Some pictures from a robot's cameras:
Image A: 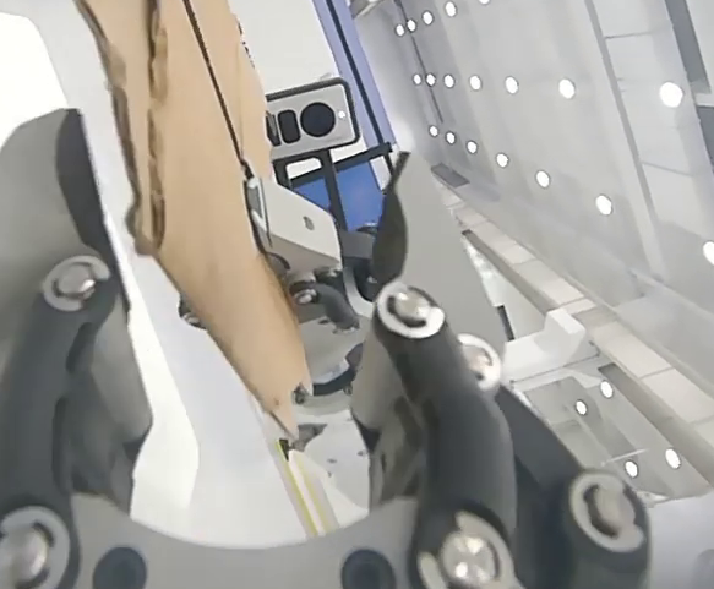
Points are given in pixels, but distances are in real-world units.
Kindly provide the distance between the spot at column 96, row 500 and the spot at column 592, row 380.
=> 7.28 m.
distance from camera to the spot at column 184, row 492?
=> 0.72 m.
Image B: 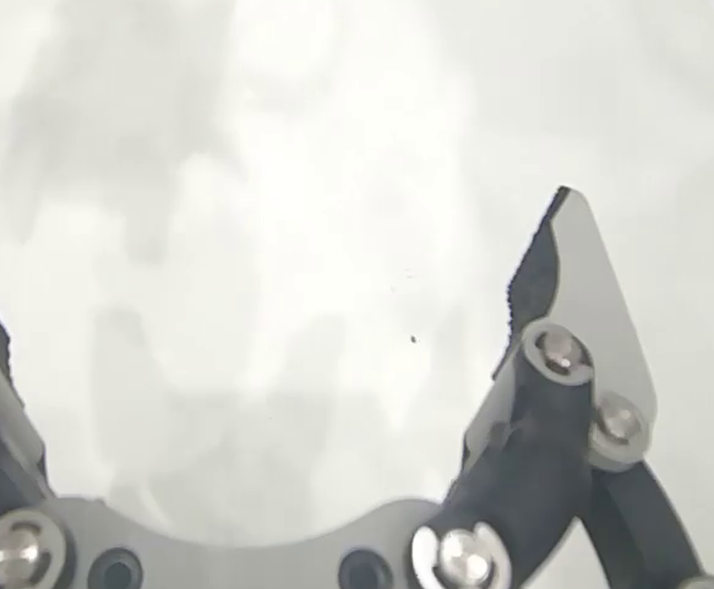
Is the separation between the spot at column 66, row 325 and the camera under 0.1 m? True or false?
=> False.
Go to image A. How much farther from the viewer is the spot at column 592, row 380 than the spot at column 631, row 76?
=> 1.56 m.
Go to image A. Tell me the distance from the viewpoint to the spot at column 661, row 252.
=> 6.02 m.
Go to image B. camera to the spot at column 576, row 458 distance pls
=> 0.08 m.
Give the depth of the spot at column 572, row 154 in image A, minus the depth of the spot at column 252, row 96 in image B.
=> 6.36 m.
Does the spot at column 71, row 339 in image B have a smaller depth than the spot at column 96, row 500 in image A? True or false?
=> False.
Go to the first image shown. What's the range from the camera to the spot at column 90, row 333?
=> 0.08 m.
